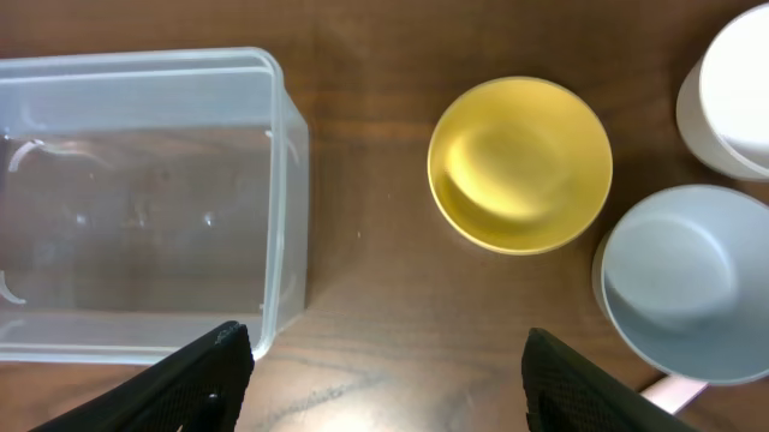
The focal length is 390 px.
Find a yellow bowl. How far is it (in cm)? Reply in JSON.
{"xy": [519, 156], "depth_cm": 30.1}
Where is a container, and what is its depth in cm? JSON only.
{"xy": [156, 193], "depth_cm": 33.2}
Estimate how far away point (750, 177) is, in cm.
26.8
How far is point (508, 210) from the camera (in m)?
0.297
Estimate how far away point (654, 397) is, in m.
0.267
